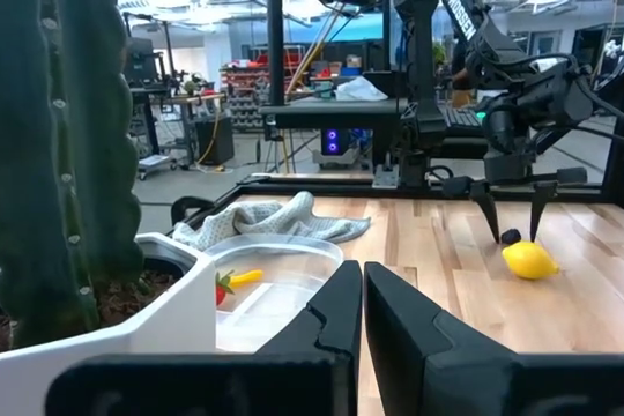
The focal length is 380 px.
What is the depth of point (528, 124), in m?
0.511
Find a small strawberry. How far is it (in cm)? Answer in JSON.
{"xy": [225, 290], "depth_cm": 46.4}
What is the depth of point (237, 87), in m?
4.974
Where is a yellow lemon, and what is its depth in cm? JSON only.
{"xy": [530, 264], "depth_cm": 46.9}
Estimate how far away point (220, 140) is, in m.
4.846
